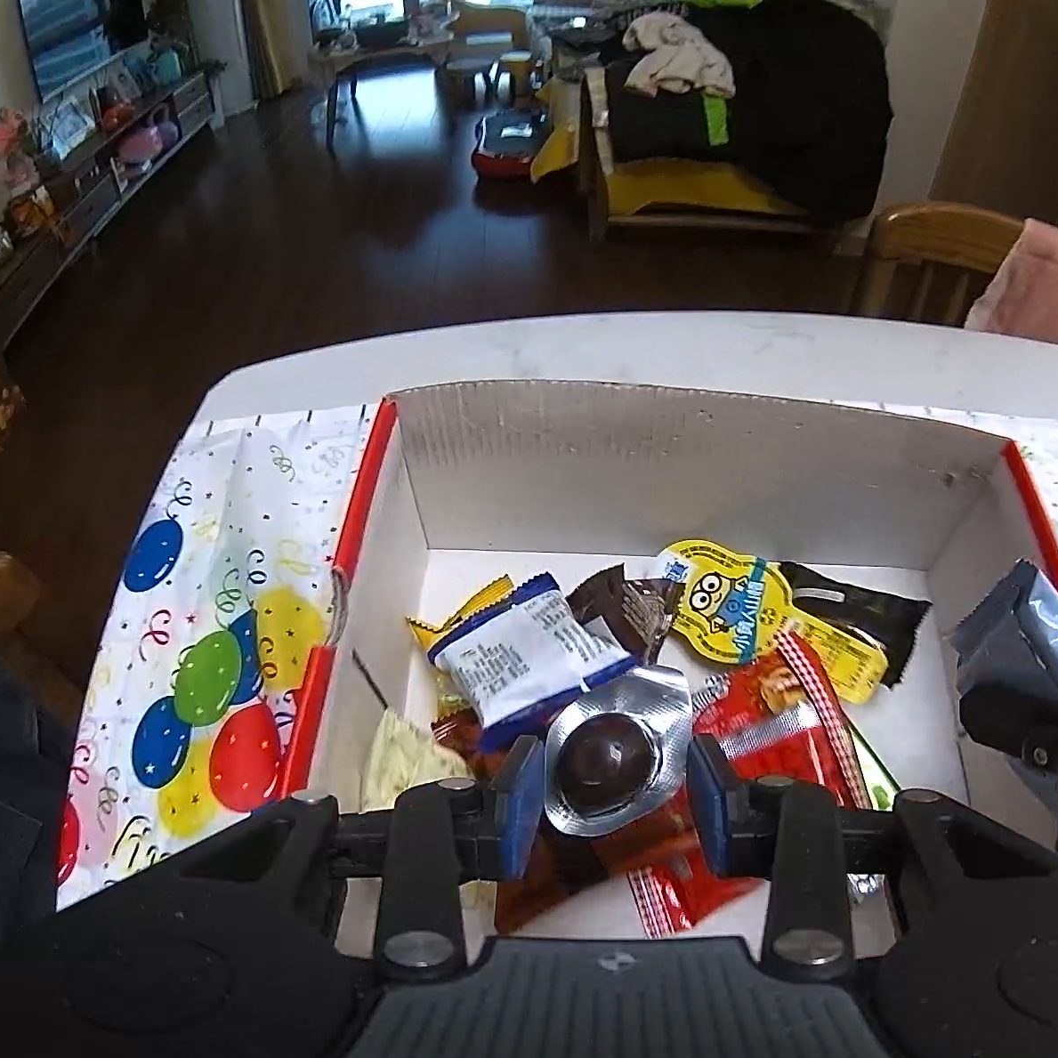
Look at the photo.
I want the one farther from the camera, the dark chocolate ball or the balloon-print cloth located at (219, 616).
the balloon-print cloth
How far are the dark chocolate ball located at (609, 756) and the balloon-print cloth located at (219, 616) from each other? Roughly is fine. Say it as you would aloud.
twenty-six centimetres
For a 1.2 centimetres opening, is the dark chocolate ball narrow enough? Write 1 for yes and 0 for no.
0
